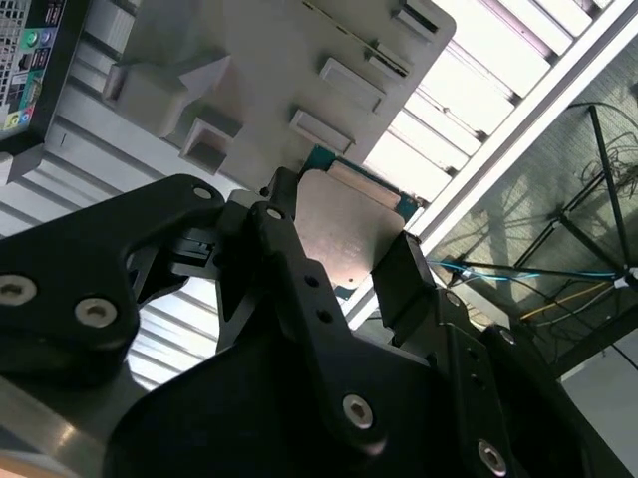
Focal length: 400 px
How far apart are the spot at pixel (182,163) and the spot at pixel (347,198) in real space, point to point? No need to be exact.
269 millimeters
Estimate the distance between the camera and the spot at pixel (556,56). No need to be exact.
321 millimeters
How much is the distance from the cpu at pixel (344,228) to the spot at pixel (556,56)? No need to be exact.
295 millimeters
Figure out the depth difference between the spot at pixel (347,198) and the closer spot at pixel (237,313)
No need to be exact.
41 millimeters
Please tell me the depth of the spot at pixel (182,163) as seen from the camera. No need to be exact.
366 millimeters
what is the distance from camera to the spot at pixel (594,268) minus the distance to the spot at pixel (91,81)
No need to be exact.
1015 millimeters
